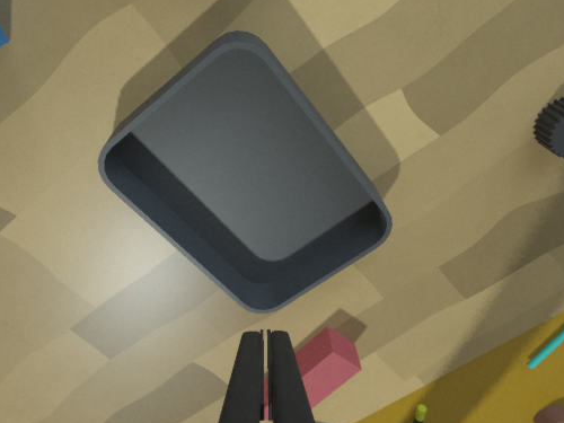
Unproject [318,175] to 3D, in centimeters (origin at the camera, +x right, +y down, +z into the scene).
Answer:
(2.0, -2.0, 26.1)

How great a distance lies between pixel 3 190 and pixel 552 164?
305mm

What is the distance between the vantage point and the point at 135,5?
0.213m

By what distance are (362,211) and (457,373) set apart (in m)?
0.172

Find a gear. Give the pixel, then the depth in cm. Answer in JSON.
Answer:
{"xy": [561, 121], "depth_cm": 24.2}

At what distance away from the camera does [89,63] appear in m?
0.224

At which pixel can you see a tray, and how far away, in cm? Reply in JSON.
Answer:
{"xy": [245, 176], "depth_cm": 25.7}

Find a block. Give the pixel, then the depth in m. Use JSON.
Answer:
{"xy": [323, 366], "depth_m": 0.308}

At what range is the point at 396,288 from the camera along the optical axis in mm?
310

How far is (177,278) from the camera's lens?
292 millimetres

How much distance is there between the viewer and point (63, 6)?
211 millimetres

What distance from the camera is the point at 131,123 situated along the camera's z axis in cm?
21.3

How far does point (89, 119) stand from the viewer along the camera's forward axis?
23.8 cm

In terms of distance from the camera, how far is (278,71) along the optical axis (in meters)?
0.207

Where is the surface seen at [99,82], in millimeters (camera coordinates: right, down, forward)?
(-89, -63, 229)

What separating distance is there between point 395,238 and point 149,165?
151mm

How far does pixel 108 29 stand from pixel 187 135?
2.40 inches
